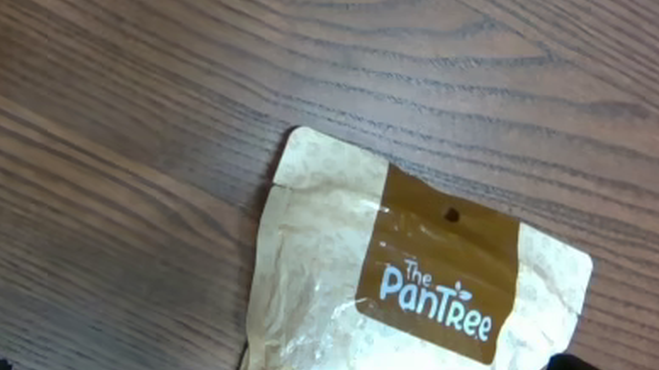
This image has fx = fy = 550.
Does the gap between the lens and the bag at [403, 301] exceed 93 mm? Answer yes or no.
Yes
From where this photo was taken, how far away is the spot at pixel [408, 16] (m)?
Somewhere near 0.242 m.
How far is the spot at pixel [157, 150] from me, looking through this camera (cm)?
It's 22.4 cm away.
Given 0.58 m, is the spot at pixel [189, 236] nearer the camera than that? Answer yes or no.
Yes
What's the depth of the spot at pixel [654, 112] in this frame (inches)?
Depth: 10.6 in.
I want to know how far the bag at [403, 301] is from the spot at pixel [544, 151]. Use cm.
~10.0 cm
